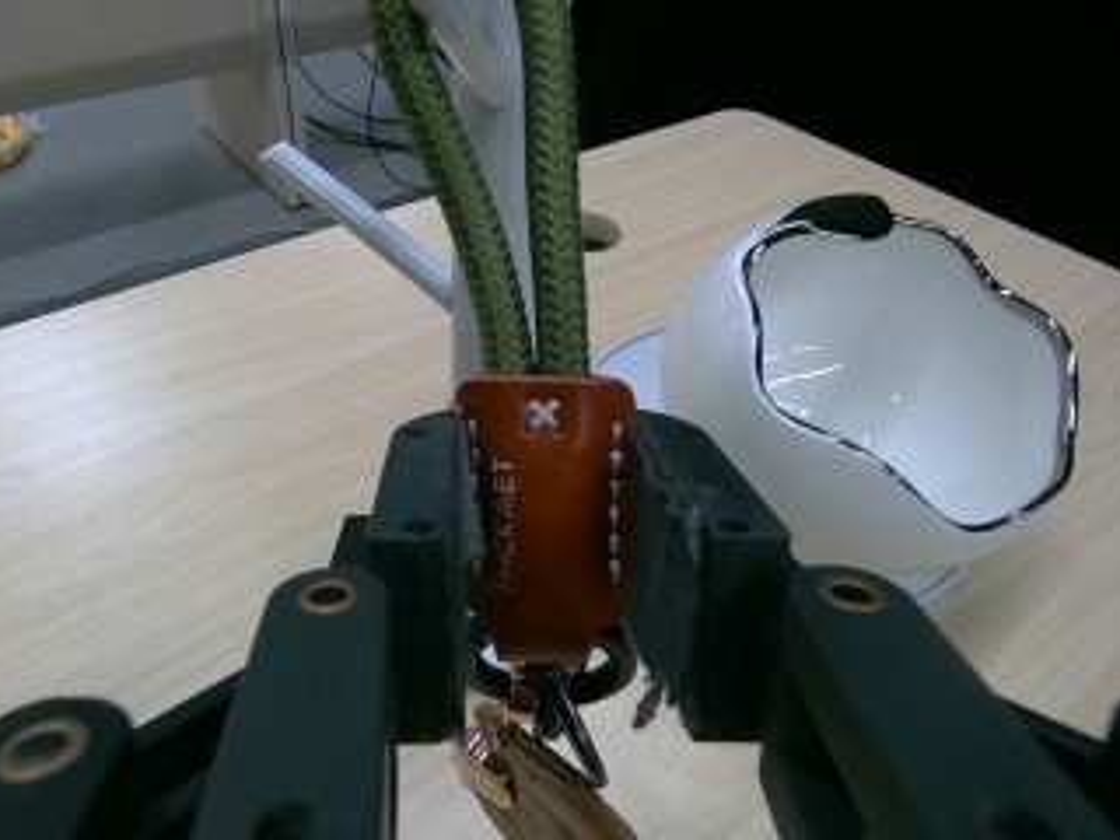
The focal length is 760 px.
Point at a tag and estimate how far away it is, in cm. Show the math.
Pixel: (547, 425)
Edges: (546, 379), (546, 659)
Size in the image = 659 − 379 = 280 px
True size ≈ 3.7 cm
Distance from the camera = focal length × true size ÷ size in the image = 760 × 3.7 ÷ 280 = 10.0 cm
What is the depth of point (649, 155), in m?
0.559
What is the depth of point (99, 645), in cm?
26.1
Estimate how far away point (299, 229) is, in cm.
167.7
